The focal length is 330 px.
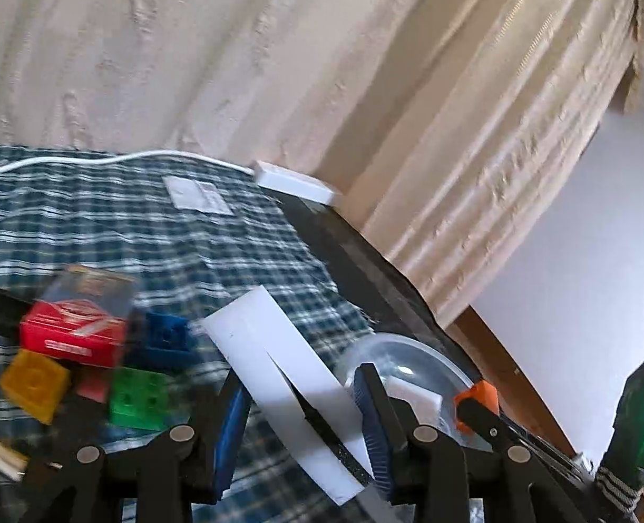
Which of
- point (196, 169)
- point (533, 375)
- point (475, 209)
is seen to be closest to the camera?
point (196, 169)

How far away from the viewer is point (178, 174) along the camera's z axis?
40.6cm

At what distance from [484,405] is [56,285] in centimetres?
30.7

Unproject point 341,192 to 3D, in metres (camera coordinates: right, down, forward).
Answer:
(0.038, -0.135, 0.624)

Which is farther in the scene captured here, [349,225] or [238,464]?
[349,225]

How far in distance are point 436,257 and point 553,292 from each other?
1791 millimetres

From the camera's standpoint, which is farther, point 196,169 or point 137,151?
point 196,169

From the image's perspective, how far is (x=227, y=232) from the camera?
0.36 metres

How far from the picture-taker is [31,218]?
20.1cm

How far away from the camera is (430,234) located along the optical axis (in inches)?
33.28

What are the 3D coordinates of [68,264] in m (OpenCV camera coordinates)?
(-0.203, -0.002, 0.202)

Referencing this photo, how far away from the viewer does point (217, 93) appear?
37.7 centimetres

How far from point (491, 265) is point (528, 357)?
143.9 cm

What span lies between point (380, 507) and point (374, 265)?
386mm

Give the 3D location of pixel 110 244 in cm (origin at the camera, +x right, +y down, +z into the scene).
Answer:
(-18.6, -1.9, 24.2)

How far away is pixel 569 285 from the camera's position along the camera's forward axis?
195.4cm

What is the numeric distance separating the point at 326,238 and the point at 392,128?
0.24 m

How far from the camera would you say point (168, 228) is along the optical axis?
0.31 m

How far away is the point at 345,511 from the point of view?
0.17 m

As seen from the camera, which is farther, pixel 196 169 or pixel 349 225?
pixel 349 225

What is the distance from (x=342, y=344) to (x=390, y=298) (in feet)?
0.53

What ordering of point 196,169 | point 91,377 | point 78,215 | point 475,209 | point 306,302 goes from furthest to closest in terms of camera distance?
1. point 475,209
2. point 196,169
3. point 306,302
4. point 78,215
5. point 91,377

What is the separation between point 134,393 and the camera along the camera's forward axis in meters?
0.15
